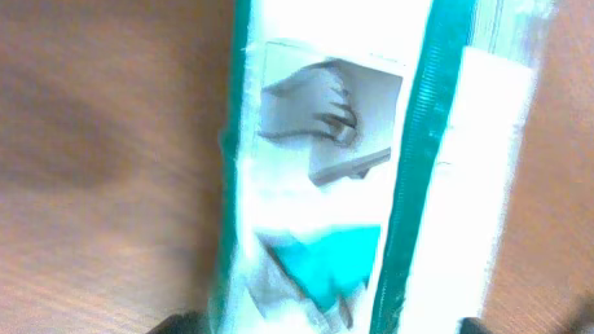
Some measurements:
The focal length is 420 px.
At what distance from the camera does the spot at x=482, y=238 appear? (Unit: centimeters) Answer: 19.0 centimeters
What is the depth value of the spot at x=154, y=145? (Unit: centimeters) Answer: 12.2 centimeters
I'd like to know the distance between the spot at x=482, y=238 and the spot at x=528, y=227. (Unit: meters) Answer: 0.038 meters
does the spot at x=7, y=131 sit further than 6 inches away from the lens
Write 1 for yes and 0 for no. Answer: 0
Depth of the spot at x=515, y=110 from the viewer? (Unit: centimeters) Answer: 18.4 centimeters
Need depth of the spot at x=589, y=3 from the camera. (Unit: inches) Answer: 8.0 inches
